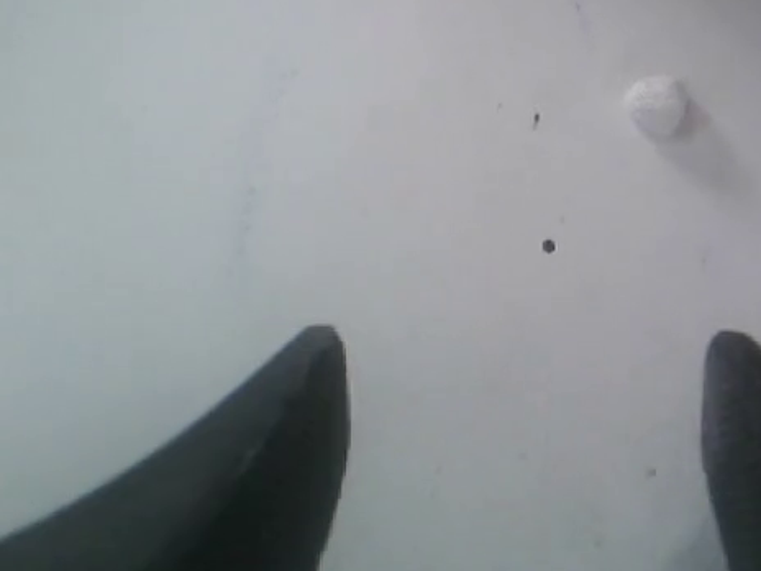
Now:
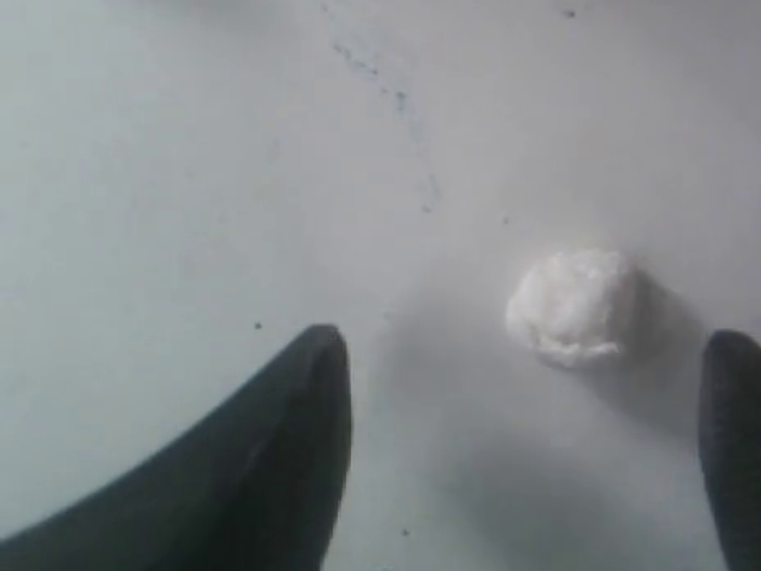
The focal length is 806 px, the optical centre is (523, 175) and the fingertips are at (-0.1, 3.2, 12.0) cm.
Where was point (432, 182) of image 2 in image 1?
[590, 44]
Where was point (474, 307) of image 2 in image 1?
[606, 102]
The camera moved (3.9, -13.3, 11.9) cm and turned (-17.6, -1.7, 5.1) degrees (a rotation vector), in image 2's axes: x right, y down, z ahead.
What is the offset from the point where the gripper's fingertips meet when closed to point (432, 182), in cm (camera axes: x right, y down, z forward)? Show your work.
In image 1: (590, 44)
Lens distortion: small
Corrected for the turn = (590, 44) rotated by (17.6, 1.7, -5.1) degrees = (598, -241)
Disparity in y = -241 - 182 = -423 px
Pixels from centre = -241 - 175 = -416 px
Depth = (focal length * move down - pixels from centre * move ahead) / disparity = (806 * (-13.3) - (-416) * 11.9) / (-423) = (-10719.8 - (-4950.4)) / (-423) = -5769.4 / (-423) = 13.6 cm
Right of the camera = (x - centre x) * depth / focal length = (432 - 523) * 13.6 / 806 = -1.5 cm
Down from the camera = (y - centre y) * depth / focal length = (182 - 175) * 13.6 / 806 = 0.1 cm
Offset = (right, down, depth) - fingertips = (-1.5, 0.1, 13.6) - (-0.1, 3.2, 12.0) = (-1.4, -3.1, 1.6) cm
Between the fingers? no
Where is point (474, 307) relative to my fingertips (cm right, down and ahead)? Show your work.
In image 1: (606, 102)
Lens distortion: small
Corrected for the turn = (606, 102) rotated by (17.6, 1.7, -5.1) degrees = (619, -173)
Disparity in y = -173 - 307 = -480 px
Pixels from centre = -173 - 175 = -348 px
Depth = (focal length * move down - pixels from centre * move ahead) / disparity = (806 * (-13.3) - (-348) * 11.9) / (-480) = (-10719.8 - (-4141.2)) / (-480) = -6578.6 / (-480) = 13.7 cm
Right of the camera = (x - centre x) * depth / focal length = (474 - 523) * 13.7 / 806 = -0.8 cm
Down from the camera = (y - centre y) * depth / focal length = (307 - 175) * 13.7 / 806 = 2.2 cm
Offset = (right, down, depth) - fingertips = (-0.8, 2.2, 13.7) - (-0.1, 3.2, 12.0) = (-0.7, -1.0, 1.7) cm
Between the fingers? no
